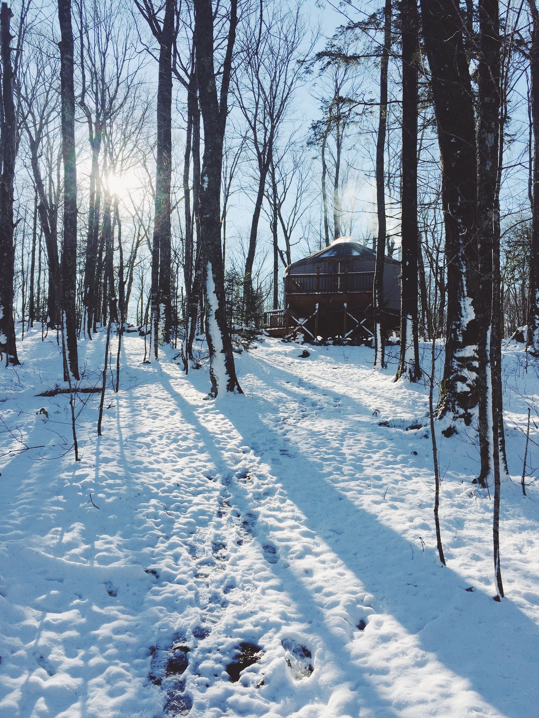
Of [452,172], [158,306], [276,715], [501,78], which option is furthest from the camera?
[158,306]

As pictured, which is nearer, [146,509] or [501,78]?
[501,78]

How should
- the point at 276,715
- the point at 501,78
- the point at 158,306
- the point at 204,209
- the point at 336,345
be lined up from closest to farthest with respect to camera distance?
the point at 276,715
the point at 501,78
the point at 204,209
the point at 158,306
the point at 336,345

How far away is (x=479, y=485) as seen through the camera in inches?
164

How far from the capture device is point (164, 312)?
1365 centimetres

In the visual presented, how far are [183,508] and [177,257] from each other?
10.8m

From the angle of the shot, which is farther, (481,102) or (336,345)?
(336,345)

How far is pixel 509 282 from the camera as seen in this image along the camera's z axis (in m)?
14.8

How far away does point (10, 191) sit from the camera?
1026cm

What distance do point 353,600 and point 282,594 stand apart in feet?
1.74

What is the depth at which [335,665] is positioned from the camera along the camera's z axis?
2285 millimetres

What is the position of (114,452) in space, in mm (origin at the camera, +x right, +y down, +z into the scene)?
(-2023, 1223, 4949)

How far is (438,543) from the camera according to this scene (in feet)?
9.87

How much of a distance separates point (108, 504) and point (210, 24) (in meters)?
9.43

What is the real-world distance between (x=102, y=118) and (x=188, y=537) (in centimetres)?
1666

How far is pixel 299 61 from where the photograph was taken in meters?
8.15

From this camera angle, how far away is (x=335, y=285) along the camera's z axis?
59.5 feet

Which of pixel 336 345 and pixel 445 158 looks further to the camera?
pixel 336 345

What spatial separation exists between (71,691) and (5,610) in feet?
2.29

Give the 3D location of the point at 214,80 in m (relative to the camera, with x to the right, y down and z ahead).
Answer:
(-1.16, -5.87, 8.01)

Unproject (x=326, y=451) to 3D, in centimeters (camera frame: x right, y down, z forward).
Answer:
(84, 136, 555)

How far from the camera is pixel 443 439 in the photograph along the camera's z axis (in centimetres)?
514

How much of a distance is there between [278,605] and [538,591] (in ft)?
6.00
